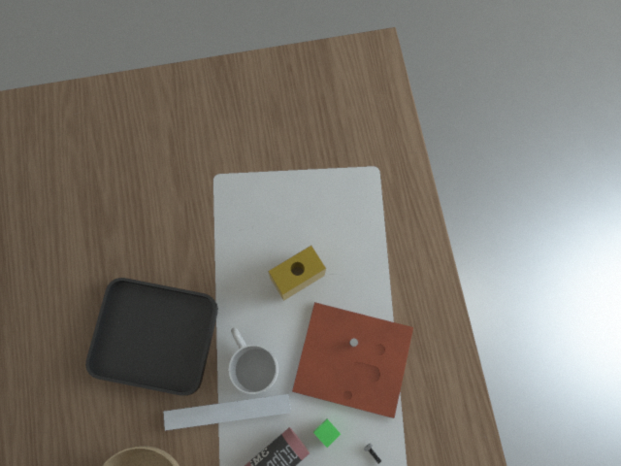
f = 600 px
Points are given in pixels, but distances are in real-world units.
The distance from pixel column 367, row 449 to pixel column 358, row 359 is 14 cm.
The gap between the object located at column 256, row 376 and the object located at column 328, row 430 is 10 cm.
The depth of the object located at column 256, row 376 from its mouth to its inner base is 7 cm.
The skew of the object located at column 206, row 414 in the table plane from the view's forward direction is 78°.
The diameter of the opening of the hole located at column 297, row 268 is 2 cm.
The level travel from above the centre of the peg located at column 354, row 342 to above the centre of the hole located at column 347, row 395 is 8 cm.
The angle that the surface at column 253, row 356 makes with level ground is 0°.
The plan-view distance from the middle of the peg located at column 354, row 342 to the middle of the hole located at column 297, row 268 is 14 cm.
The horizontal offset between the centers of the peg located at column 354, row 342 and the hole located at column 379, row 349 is 4 cm.
